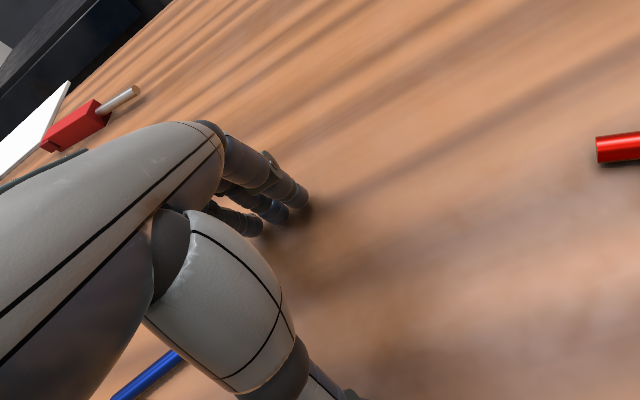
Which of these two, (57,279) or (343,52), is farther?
(343,52)

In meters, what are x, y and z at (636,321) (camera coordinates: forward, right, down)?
(0.113, 0.097, 0.037)

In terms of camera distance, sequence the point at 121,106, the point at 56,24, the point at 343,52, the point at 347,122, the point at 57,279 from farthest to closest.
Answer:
the point at 56,24, the point at 121,106, the point at 343,52, the point at 347,122, the point at 57,279

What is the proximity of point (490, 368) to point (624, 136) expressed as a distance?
0.309 ft

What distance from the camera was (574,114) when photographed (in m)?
0.153

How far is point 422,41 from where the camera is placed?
22.5 cm

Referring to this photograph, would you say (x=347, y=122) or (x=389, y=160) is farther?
(x=347, y=122)

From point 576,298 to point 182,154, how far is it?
133mm

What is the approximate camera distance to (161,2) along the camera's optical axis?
1.267 metres

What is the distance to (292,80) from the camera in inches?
11.25

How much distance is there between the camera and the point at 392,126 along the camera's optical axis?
20.6 cm

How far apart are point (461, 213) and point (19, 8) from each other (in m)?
2.619

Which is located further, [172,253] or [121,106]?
[121,106]

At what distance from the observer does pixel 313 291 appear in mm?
183

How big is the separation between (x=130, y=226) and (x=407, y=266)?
0.121 metres

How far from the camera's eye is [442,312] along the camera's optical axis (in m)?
0.145

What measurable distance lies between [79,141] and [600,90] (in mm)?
583

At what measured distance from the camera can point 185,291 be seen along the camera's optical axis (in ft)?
0.252

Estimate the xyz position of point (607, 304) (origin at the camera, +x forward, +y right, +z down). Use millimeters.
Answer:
(119, 93, 34)

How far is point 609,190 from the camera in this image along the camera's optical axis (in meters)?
0.133

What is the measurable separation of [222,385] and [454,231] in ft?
0.362

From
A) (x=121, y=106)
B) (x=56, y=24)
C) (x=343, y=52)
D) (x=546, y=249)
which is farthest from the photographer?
(x=56, y=24)

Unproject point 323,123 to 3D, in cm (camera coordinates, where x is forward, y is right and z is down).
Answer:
(24.0, 0.2, -5.0)
